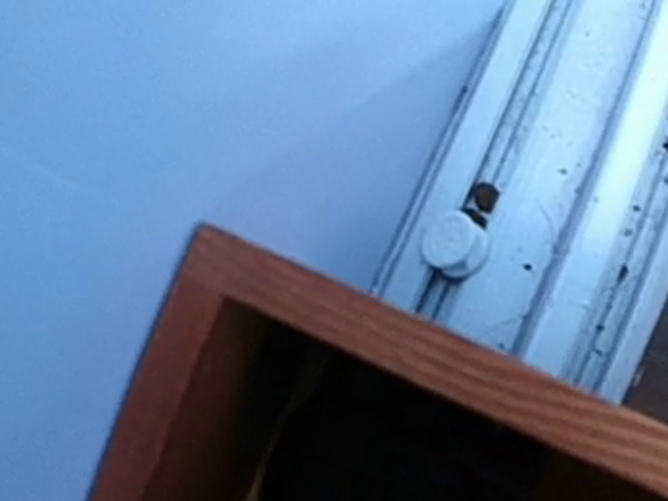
Which has the larger distance to the camera, pixel (333, 121) or pixel (279, 25)?
Answer:
pixel (333, 121)
Of pixel (582, 31) and pixel (250, 133), which one is farther from the camera?
Answer:
pixel (582, 31)
Which sits closer to the camera, pixel (367, 271) or pixel (196, 369), in this frame?
Answer:
pixel (196, 369)
How far does the camera sit from pixel (390, 296) (cm)? Number only.
Answer:
16.8
Can you estimate how far pixel (196, 369) is from pixel (250, 133) (cm)? Number only.
Answer:
3.1
I'd like to know the distance between pixel (582, 31) and pixel (279, 25). Give it in cm. Number only.
Answer:
12.5
Pixel (333, 121) is how far from pixel (390, 296) (cm)? Number only.
Answer:
7.2
